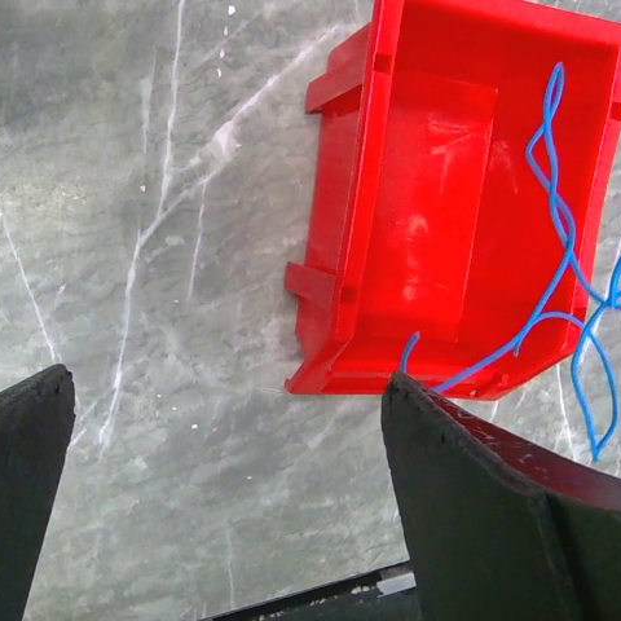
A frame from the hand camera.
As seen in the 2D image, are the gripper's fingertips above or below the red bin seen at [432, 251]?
below
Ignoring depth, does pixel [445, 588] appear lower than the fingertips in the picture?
yes
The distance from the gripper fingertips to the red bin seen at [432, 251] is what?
200 mm
